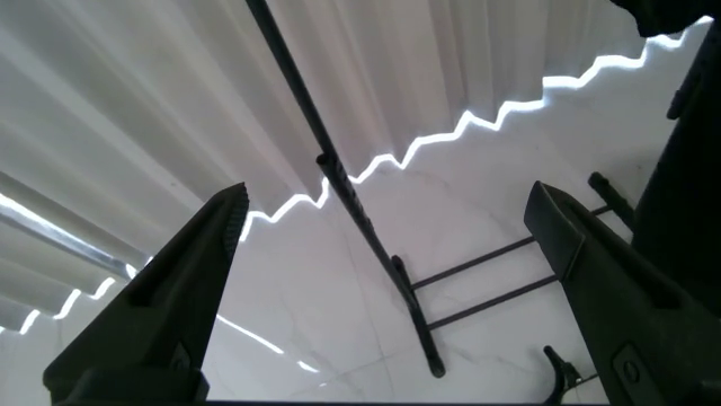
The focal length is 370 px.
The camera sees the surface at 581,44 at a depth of 4.5 feet.
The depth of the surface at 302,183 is 4.7 feet.
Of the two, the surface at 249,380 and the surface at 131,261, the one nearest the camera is the surface at 249,380.
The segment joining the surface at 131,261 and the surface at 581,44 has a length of 6.5 feet.
